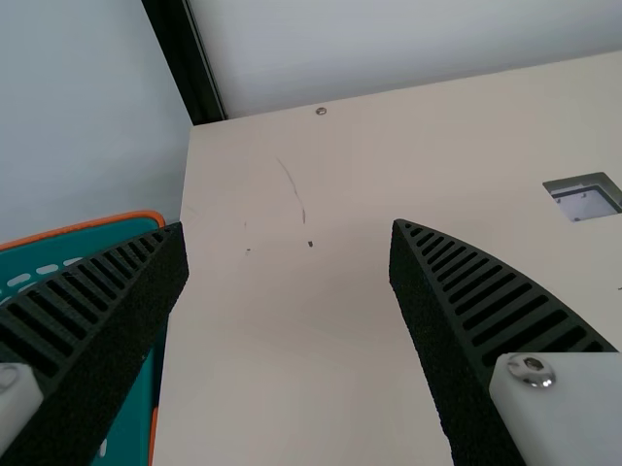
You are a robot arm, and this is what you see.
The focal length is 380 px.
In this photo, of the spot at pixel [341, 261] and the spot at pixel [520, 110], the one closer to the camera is the spot at pixel [341, 261].
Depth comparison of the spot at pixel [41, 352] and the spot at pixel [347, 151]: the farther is the spot at pixel [347, 151].
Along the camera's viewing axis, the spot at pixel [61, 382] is 7.0 cm out.
